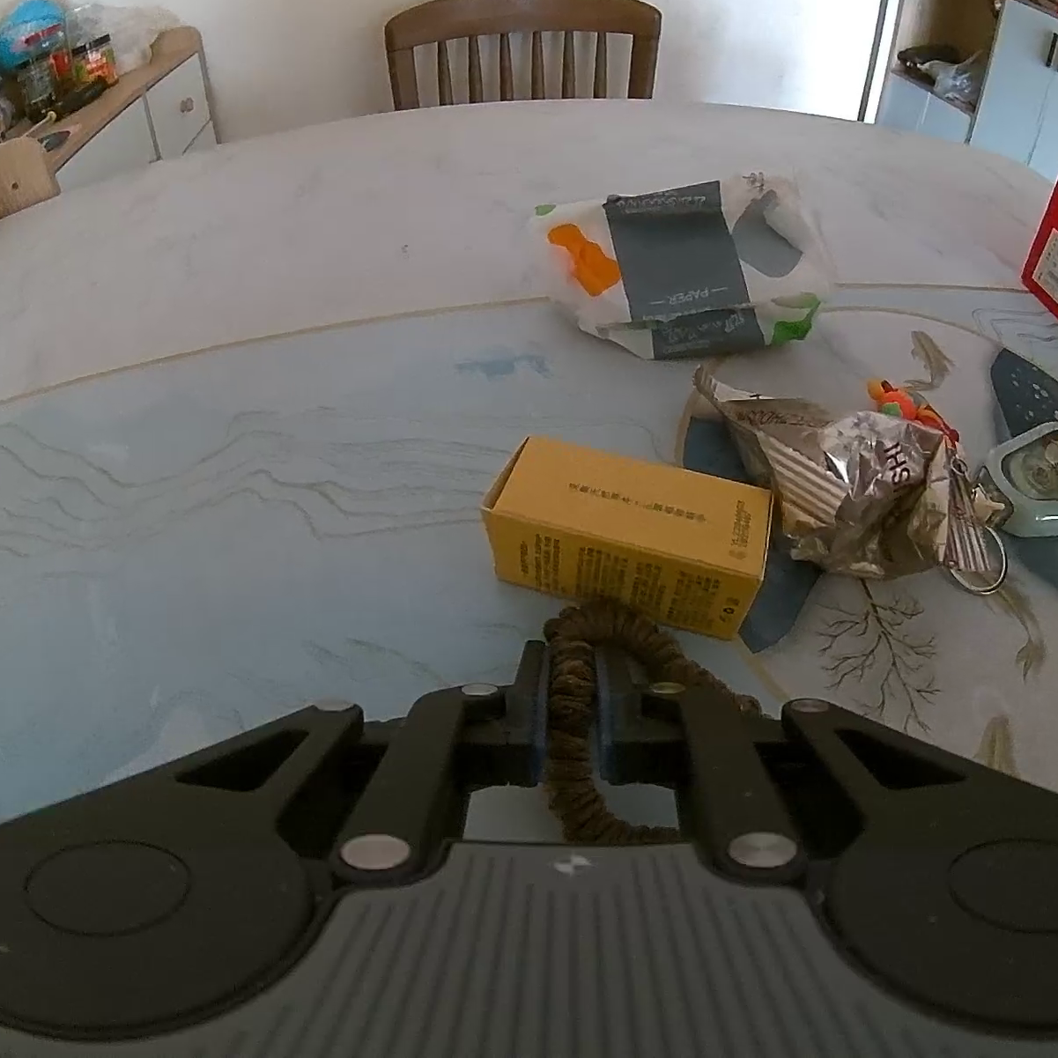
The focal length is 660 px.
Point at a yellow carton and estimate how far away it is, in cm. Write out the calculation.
Location: (628, 529)
Opposite edges: (483, 498), (765, 570)
Apparent span = √((765 - 483)² + (570 - 498)²) = 291 px
True span ≈ 7.3 cm
Depth = focal length · true span / apparent span = 660 · 7.3 / 291 = 16.6 cm
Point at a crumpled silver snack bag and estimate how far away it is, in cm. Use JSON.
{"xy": [851, 487], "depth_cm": 16.0}
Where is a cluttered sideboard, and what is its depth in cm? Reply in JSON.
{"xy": [130, 92], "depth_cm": 57.1}
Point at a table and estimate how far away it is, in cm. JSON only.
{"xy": [223, 440], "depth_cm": 22.2}
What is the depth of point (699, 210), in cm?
22.9
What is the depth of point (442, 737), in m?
0.09
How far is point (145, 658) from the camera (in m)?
0.17
